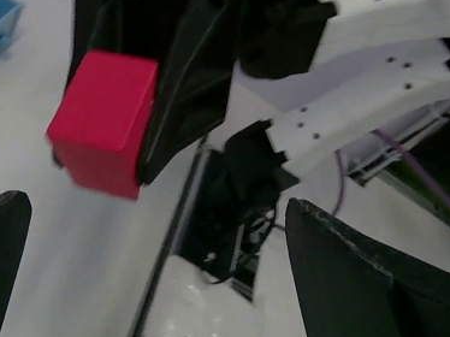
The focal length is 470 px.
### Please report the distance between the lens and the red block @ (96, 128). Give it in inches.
About 6.6in

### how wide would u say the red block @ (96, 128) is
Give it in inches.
About 1.3in

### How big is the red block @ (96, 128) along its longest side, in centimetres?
About 5.5cm

